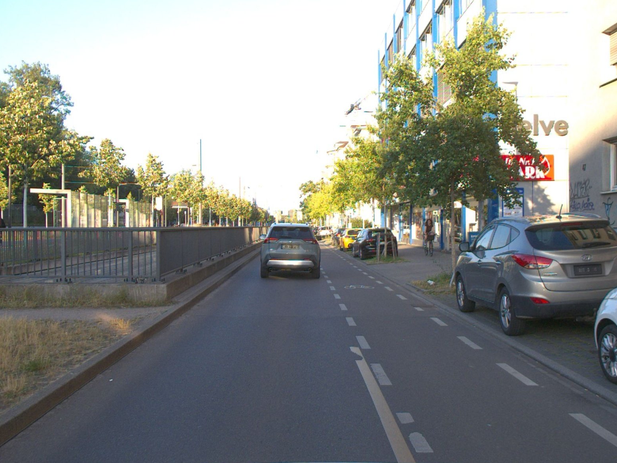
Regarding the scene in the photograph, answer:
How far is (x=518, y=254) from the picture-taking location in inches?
357

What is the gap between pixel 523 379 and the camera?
676 centimetres

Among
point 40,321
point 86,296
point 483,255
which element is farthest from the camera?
point 86,296

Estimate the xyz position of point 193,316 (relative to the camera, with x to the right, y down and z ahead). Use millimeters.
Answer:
(-2053, 1457, 11460)

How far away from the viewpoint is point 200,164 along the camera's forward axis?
216 feet

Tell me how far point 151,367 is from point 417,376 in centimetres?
297

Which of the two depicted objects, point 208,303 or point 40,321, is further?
point 208,303

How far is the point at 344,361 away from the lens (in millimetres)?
7622

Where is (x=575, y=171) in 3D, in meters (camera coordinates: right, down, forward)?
(7.81, -1.66, 18.71)

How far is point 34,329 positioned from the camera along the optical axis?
8880mm

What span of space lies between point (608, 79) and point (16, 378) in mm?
16092

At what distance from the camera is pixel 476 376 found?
6.82m

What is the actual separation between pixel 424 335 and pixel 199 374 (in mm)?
3887

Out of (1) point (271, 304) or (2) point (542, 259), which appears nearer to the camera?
(2) point (542, 259)

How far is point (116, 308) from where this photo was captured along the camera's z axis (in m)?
11.6

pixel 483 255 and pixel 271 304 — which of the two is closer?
pixel 483 255

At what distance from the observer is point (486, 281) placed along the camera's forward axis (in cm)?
1043

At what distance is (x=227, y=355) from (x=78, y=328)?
2.84m

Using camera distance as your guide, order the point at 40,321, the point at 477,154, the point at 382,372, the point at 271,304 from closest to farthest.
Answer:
the point at 382,372 < the point at 40,321 < the point at 271,304 < the point at 477,154

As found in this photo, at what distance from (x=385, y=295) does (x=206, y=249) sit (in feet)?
19.5

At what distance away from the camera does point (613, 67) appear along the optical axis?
16.9 metres

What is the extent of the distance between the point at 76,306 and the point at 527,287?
25.3 ft

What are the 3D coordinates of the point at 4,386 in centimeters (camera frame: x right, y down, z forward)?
(-268, 130, 563)
